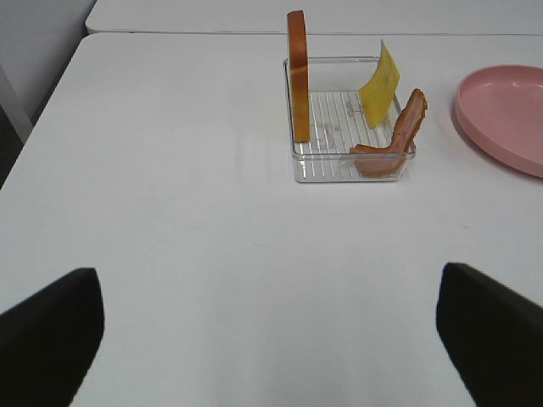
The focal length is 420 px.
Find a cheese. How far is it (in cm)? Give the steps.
Pixel: (382, 85)
Edges: (365, 119), (393, 58)
Size in pixels = √((393 − 365)² + (119 − 58)²) = 67 px
Actual size ≈ 8.6 cm
Distance from the camera = focal length × actual size / size in pixels = 420 × 8.6 / 67 = 53.9 cm
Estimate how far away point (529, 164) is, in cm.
47.2
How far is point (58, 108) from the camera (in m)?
0.555
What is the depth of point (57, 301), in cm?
9.7
